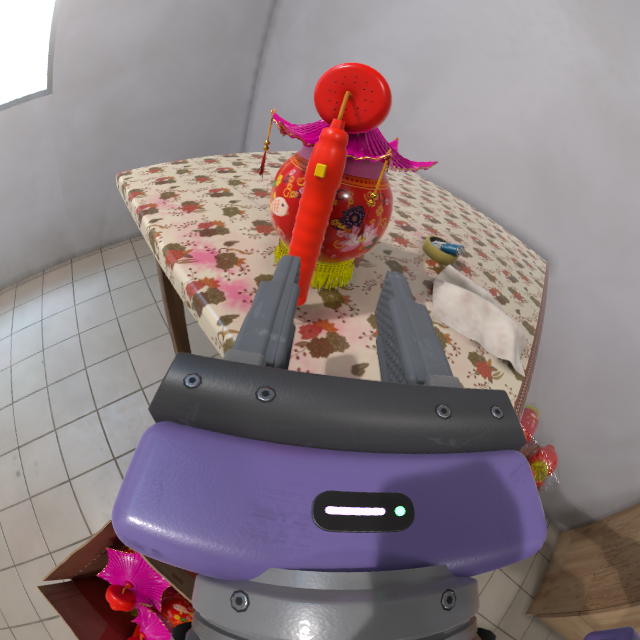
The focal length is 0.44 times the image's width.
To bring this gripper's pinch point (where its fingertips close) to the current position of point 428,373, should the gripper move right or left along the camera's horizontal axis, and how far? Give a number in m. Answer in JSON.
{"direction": "right", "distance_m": 0.024}

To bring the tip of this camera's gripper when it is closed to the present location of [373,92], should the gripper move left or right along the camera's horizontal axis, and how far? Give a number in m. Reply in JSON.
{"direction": "right", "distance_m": 0.023}

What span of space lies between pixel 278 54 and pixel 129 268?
140.2 centimetres

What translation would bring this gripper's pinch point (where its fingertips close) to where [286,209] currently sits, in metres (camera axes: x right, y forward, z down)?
(-0.037, 0.055, -0.067)

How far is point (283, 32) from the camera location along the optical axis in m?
0.928

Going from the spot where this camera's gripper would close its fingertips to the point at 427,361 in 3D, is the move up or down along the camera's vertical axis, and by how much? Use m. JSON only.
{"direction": "down", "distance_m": 0.033}

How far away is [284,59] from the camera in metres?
1.016

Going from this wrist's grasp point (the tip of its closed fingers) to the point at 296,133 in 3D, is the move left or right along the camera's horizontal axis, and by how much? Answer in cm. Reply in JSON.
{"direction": "left", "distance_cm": 2.7}

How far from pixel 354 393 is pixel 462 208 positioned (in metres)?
0.785

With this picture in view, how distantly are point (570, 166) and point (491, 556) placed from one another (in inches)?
35.97

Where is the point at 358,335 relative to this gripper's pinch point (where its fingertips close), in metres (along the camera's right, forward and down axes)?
(0.022, 0.089, 0.032)

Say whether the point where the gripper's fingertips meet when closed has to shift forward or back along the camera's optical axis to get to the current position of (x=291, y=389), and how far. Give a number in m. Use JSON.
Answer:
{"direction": "back", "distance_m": 0.088}

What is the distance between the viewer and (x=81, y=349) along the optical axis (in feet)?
2.885

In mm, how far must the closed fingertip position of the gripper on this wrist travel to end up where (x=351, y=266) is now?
124

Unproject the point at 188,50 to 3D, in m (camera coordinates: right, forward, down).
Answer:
(-0.661, 0.849, -1.355)

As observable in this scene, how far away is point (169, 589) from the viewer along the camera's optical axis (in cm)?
35.0

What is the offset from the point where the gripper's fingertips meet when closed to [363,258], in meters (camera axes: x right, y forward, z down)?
(0.041, 0.179, -0.055)

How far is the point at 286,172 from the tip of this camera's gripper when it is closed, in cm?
11.6

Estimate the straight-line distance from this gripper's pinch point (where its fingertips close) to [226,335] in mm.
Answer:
105

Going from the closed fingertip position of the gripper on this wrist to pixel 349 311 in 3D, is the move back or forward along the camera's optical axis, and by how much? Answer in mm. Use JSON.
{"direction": "forward", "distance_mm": 107}
